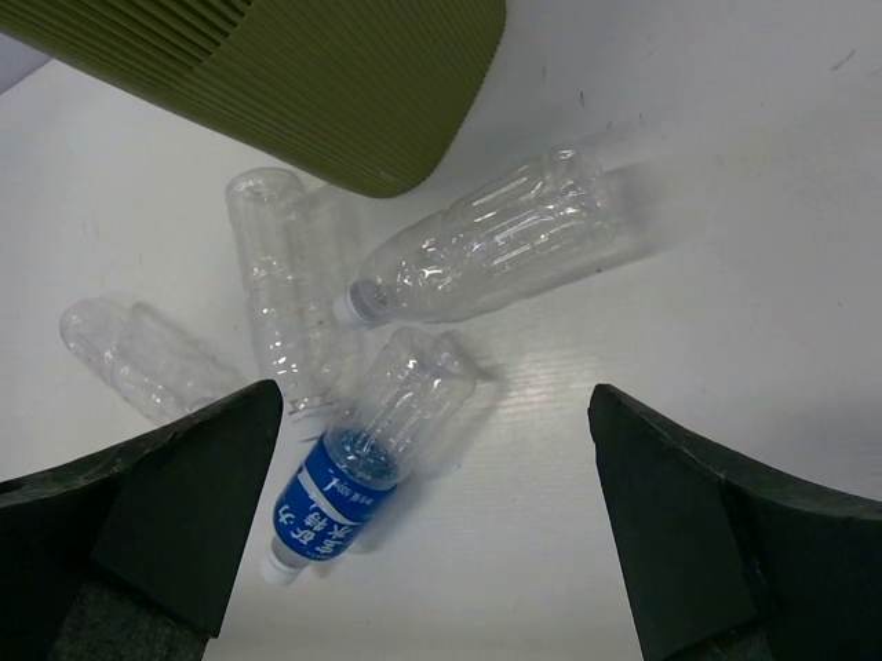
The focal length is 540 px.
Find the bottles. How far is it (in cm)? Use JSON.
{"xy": [489, 248], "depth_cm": 32.0}
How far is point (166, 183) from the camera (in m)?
0.545
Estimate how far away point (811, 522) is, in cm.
5.7
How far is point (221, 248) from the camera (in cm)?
49.8
